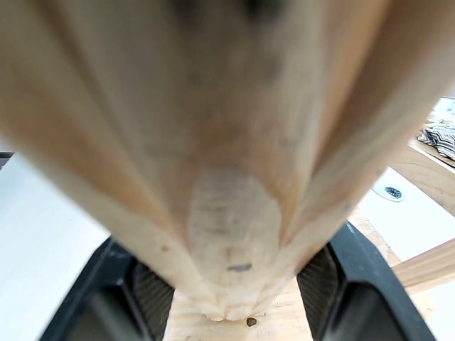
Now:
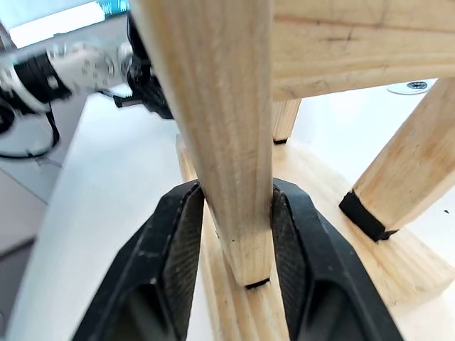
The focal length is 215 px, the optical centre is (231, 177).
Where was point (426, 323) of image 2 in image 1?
out of view
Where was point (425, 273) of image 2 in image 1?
out of view
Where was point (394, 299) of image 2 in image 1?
out of view
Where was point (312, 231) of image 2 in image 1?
on the gripper
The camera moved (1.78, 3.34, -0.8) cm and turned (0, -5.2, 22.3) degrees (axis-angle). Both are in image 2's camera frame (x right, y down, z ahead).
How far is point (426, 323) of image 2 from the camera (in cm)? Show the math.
Same point in image 1: out of view, so can't triangulate
Depth by eye ≈ 13.2 cm
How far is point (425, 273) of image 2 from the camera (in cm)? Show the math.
Same point in image 1: out of view, so can't triangulate
Depth by eye ≈ 15.2 cm
